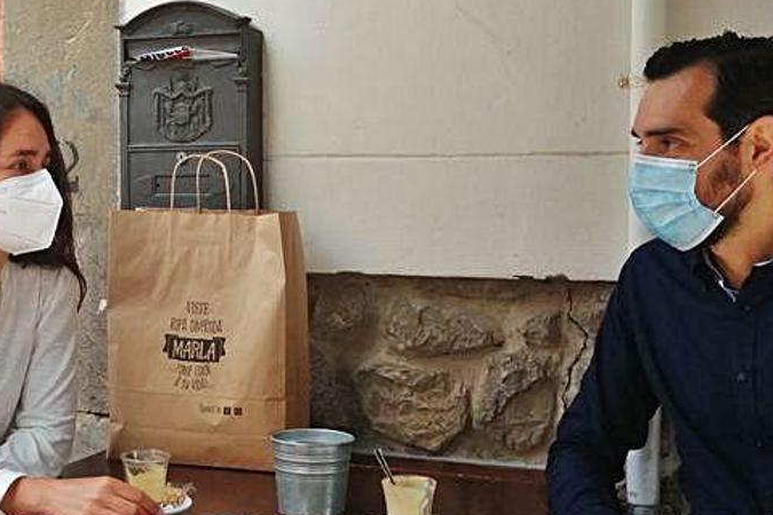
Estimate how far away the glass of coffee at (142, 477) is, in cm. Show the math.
Edge pixels: (155, 448), (155, 503)
Real span ≈ 7.4 cm
Apparent span = 503 - 448 = 55 px
Focal length ≈ 1330 px
Depth = focal length · real span / apparent span = 1330 · 7.4 / 55 = 178.9 cm
